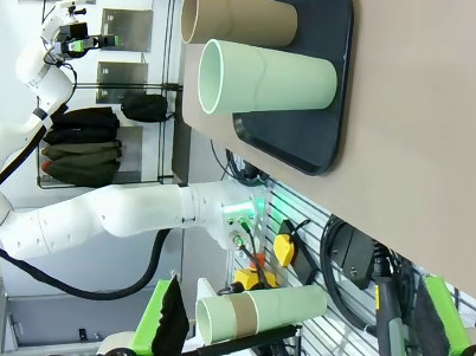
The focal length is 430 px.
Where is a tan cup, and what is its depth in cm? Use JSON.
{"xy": [246, 17], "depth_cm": 57.0}
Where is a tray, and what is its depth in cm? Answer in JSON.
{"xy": [312, 141], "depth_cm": 58.9}
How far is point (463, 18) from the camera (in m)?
0.36
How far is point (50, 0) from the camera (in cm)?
349.0
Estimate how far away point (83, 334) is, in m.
4.54
